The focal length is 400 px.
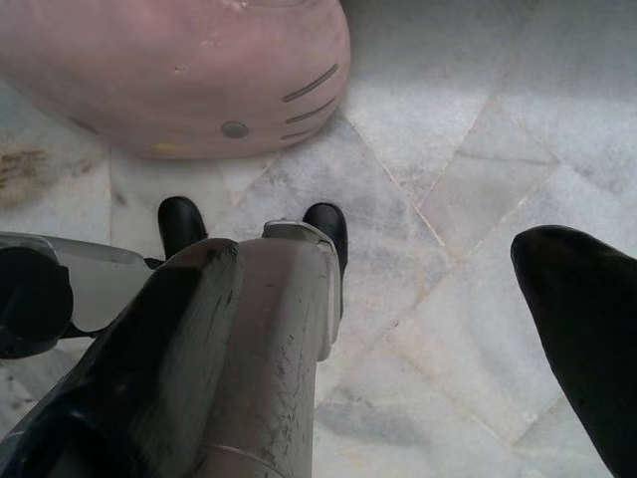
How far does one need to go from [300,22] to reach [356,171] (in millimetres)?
282

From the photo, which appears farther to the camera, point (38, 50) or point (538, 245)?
point (38, 50)

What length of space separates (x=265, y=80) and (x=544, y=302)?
32.6cm

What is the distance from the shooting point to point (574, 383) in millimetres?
75

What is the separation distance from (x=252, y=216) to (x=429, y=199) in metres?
0.266

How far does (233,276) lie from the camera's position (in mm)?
96

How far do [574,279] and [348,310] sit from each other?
1.829 ft

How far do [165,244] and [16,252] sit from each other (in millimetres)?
310

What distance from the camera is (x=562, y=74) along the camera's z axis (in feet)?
1.802

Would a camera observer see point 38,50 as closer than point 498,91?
Yes

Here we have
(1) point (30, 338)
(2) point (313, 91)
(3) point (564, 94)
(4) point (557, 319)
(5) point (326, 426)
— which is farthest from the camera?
(5) point (326, 426)

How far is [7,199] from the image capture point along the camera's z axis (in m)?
0.633

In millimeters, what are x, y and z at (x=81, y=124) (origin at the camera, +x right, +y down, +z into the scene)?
(-250, -112, 421)

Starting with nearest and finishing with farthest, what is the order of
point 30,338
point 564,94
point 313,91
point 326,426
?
point 30,338 → point 313,91 → point 564,94 → point 326,426

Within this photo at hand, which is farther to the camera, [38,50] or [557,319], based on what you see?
[38,50]

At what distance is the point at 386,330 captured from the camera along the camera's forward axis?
24.52 inches

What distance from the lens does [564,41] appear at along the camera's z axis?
1.781 feet

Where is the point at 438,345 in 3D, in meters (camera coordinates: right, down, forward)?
(0.188, 0.178, 0.621)

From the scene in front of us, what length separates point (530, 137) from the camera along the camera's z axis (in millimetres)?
564

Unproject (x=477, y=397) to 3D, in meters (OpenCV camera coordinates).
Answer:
(0.254, 0.266, 0.631)

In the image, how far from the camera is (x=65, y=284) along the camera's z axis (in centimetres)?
32.2

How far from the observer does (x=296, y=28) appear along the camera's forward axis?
0.329 meters

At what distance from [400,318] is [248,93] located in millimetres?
411
